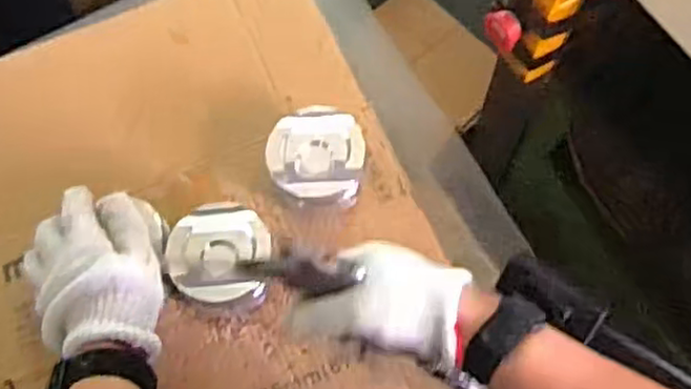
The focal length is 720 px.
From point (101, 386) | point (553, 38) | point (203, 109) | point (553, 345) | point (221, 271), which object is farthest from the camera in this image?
point (203, 109)

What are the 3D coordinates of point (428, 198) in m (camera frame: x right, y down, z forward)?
(0.075, 0.003, 0.651)

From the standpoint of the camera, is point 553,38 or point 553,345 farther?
point 553,38

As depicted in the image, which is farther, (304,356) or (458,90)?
(458,90)

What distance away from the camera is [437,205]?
64.8cm

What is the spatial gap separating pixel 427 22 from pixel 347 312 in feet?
4.62

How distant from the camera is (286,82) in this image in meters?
0.69

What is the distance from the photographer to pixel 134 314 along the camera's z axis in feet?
1.72

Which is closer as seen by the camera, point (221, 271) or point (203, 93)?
point (221, 271)

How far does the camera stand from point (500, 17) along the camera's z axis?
656mm

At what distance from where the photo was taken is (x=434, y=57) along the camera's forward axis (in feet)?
5.81

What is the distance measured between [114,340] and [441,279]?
9.18 inches

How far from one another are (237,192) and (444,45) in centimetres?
120.7

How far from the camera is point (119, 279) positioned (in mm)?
526

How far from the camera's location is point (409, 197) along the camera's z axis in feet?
2.14

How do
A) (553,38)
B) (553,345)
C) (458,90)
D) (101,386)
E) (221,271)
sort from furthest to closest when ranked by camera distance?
(458,90) → (553,38) → (221,271) → (101,386) → (553,345)

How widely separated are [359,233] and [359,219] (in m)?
0.01

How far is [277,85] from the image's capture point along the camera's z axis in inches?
27.16

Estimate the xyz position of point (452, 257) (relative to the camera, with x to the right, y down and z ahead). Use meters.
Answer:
(0.094, 0.055, 0.633)

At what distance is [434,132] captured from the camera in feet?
2.21

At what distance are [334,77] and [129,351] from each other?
0.32 metres

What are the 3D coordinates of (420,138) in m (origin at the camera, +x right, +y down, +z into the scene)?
(0.070, -0.052, 0.672)

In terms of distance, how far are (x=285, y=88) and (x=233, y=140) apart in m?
0.07
